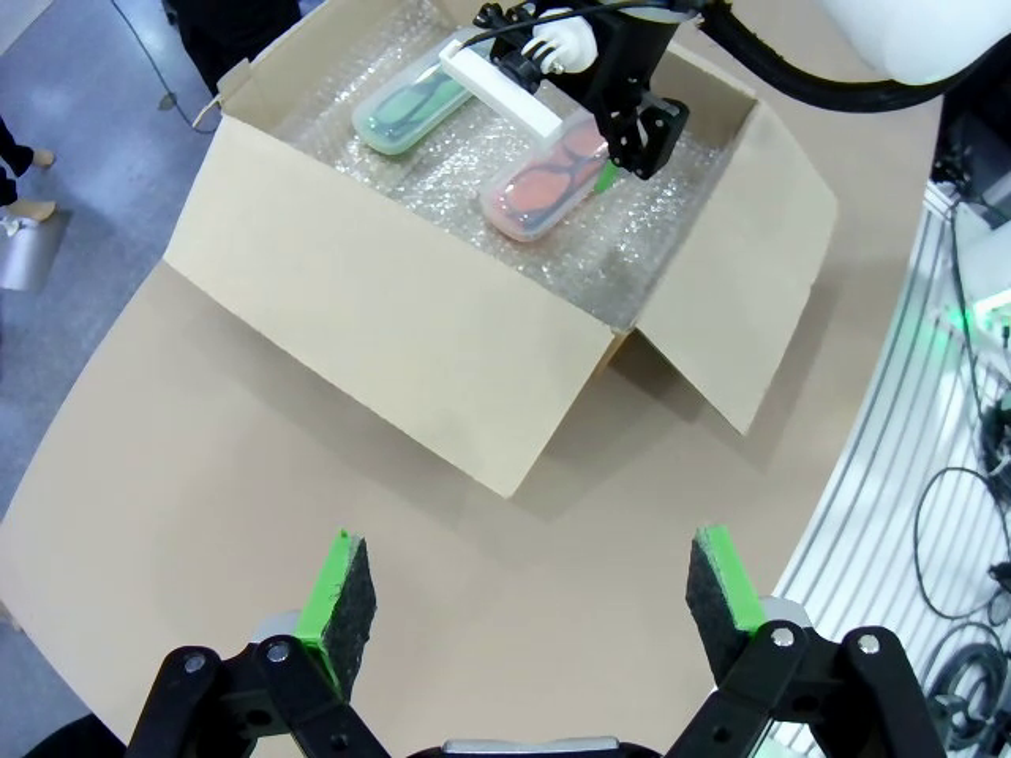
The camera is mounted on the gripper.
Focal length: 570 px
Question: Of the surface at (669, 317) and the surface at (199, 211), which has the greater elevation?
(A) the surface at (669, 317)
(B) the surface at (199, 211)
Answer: (A)

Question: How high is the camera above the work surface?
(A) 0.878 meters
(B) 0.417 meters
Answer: (B)

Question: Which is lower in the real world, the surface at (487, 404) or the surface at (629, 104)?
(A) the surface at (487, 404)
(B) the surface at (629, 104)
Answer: (A)

